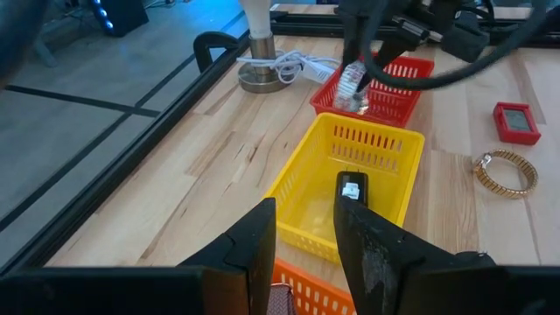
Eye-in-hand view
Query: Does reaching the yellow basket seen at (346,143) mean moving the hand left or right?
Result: Right.
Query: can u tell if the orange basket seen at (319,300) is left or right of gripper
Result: Right.
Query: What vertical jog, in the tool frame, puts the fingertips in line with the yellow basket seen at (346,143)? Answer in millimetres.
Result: Down: 37 mm.
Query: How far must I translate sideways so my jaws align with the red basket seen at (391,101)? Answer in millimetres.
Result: Right: 149 mm.
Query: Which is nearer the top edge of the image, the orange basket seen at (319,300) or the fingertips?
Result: The fingertips.
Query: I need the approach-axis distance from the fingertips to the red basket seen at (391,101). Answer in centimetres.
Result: ~32.2 cm.
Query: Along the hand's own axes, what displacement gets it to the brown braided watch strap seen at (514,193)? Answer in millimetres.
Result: Right: 222 mm; down: 72 mm; forward: 157 mm.
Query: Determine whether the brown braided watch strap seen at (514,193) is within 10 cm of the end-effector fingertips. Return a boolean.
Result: False
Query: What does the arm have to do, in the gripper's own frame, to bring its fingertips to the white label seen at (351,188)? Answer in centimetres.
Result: Right: 5.6 cm; down: 6.4 cm; forward: 15.2 cm.
